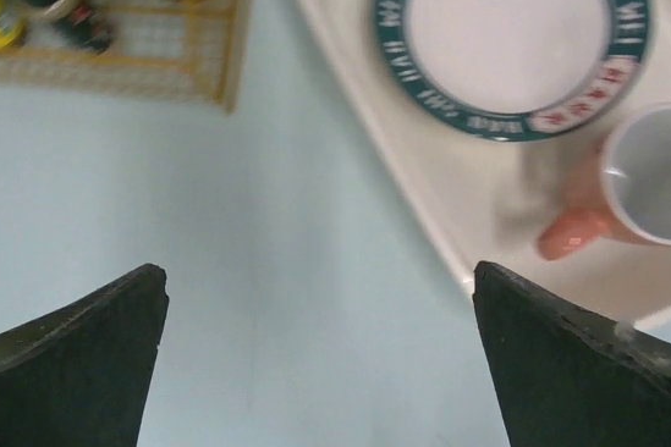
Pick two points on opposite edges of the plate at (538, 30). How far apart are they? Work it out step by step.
Real size ~ 19.5 cm
Edges: (375, 30), (650, 30)
Size in the image = 650 - 375 = 275 px
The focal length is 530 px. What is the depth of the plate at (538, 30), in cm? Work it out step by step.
Distance = focal length * real size / size in the image = 530 * 19.5 / 275 = 37.6 cm
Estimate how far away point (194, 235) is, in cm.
41.4
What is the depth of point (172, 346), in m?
0.407
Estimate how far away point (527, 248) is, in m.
0.395
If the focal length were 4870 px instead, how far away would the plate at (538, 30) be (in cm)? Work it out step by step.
Distance = focal length * real size / size in the image = 4870 * 19.5 / 275 = 345.3 cm
